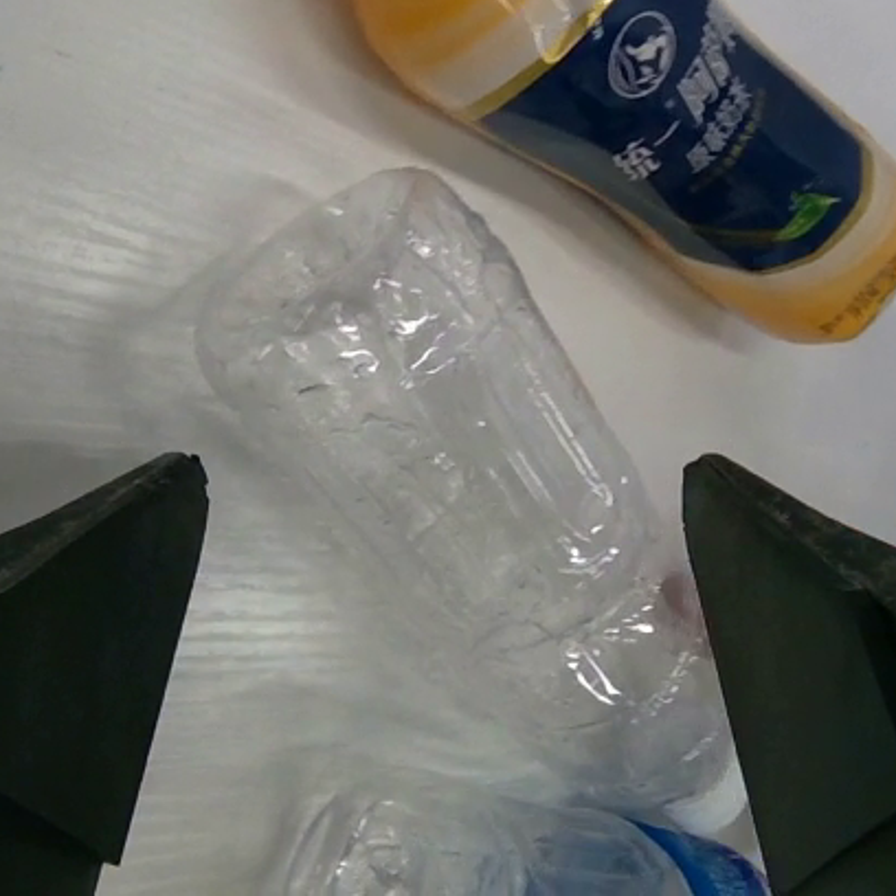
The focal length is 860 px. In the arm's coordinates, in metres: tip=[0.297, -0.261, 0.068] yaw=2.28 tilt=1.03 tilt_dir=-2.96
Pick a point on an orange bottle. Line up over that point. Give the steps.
Orange bottle: pixel (626, 84)
Going straight down, the gripper lands at: (293, 445)
Gap right in the image ≈ 0.045 m
Gap up in the image ≈ 0.074 m
Image right, in the arm's axes = (cos(yaw), sin(yaw)) = (cos(2.28), sin(2.28)) = (-0.651, 0.759)
Image up, in the arm's axes = (-sin(yaw), cos(yaw)) = (-0.759, -0.651)
Move = gap right × image right + gap up × image up = 0.045 × (-0.651, 0.759) + 0.074 × (-0.759, -0.651) = (-0.085, -0.014) m
New position = tip + move = (0.297, -0.261) + (-0.085, -0.014) = (0.212, -0.275) m
Length of the move = √((-0.085)² + (-0.014)²) = 0.086 m
Already lined up (within 0.02 m)? 0.086 ≥ 0.02, so no
